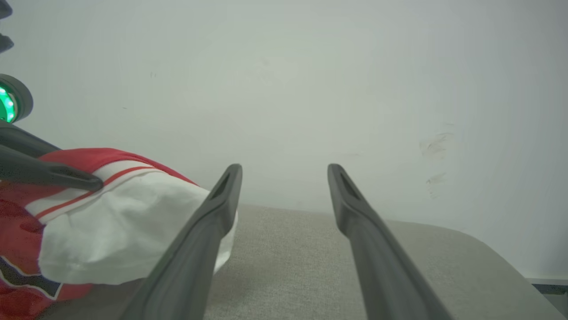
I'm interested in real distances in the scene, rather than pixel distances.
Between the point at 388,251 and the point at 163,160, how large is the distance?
68.8cm

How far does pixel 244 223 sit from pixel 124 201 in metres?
0.231

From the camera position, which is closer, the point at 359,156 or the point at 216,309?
the point at 216,309

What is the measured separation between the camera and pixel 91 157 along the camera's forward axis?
0.166 meters

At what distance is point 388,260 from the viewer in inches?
2.42

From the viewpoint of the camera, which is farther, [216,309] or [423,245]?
[423,245]

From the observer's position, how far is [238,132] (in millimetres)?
584

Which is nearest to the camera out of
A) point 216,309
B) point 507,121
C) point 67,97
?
point 216,309

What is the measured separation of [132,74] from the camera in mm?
574

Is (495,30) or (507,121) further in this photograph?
(507,121)

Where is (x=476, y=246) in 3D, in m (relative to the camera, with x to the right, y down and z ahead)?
(0.333, 0.153, 0.354)

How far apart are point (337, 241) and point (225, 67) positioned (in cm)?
46.7

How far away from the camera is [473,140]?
51.2 cm

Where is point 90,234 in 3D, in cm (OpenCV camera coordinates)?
(-13.9, 5.6, 15.1)

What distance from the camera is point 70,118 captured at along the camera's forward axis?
2.105 feet

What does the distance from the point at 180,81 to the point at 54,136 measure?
0.506m

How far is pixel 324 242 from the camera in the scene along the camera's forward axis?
338mm

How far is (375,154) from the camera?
555 mm

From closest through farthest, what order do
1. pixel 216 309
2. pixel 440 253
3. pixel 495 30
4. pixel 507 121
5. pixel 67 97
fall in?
pixel 216 309, pixel 440 253, pixel 495 30, pixel 507 121, pixel 67 97

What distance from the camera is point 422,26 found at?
45.7 cm

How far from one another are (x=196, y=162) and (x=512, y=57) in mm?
815

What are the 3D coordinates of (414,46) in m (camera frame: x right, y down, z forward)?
(0.294, -0.247, 0.470)

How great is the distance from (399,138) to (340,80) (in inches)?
8.14
